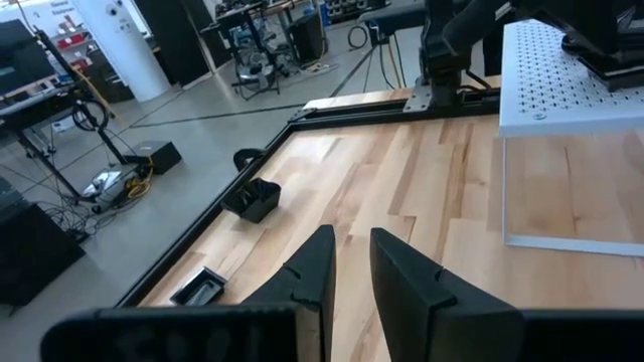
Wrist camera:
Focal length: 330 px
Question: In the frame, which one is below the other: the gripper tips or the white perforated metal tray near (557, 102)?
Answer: the gripper tips

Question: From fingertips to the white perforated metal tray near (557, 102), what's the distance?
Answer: about 0.283 m

